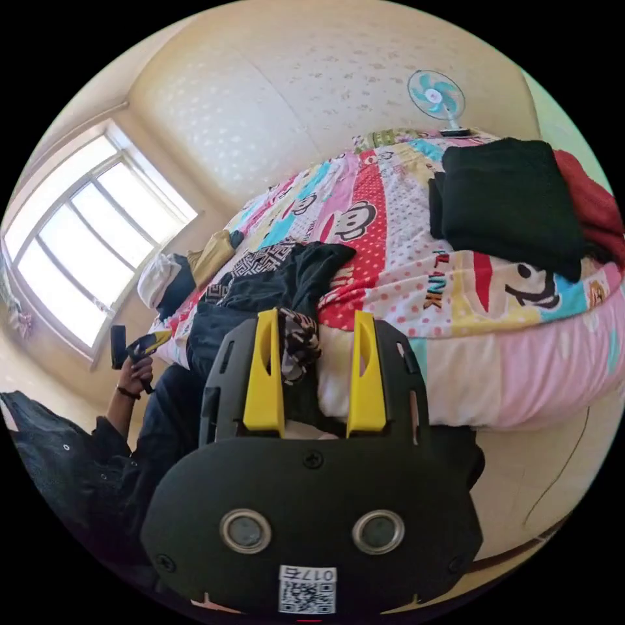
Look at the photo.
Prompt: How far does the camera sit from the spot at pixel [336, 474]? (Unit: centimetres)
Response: approx. 4.0 cm

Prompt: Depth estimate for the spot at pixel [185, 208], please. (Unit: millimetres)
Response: approx. 1417 mm

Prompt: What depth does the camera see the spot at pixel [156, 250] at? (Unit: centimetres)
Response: approx. 131.2 cm

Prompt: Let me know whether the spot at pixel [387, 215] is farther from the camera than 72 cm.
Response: no

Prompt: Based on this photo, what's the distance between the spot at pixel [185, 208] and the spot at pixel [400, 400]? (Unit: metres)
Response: approx. 2.260 m

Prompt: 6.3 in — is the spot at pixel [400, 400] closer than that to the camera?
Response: yes

